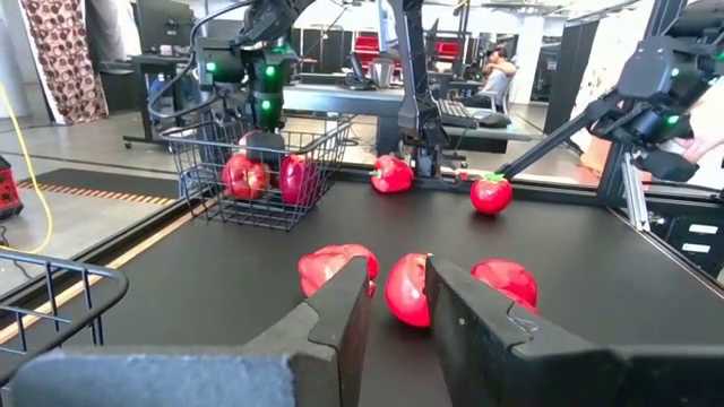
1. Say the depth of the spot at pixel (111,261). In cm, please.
approx. 42.3 cm
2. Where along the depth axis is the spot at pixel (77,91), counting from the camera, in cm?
approx. 429.0 cm
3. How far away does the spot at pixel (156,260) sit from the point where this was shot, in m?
approx. 0.438 m
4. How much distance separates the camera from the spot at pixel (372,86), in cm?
approx. 116.9 cm
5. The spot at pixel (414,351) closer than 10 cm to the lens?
nope
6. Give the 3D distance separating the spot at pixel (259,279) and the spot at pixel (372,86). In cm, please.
approx. 90.0 cm
